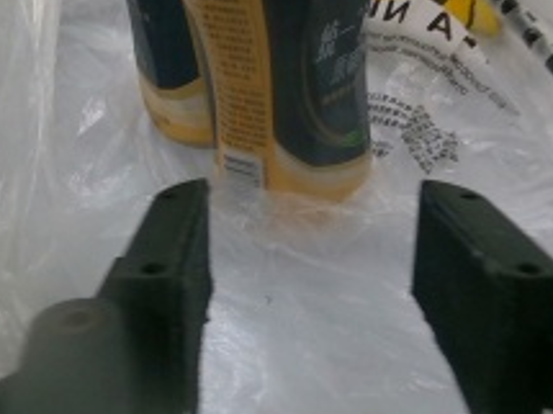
From the lens, the bag at (312, 345) is about 177 millimetres away.
Pixel (142, 209) is at a depth of 218 millimetres.
The camera's distance to pixel (327, 124) comes out to 168 millimetres.
The camera is separated from pixel (109, 86) by 268 millimetres.
As for pixel (502, 99) and pixel (430, 230), the farther away is pixel (502, 99).
Pixel (1, 266) is at a depth of 205 millimetres.
The camera sees pixel (312, 225) at a depth of 189 millimetres.
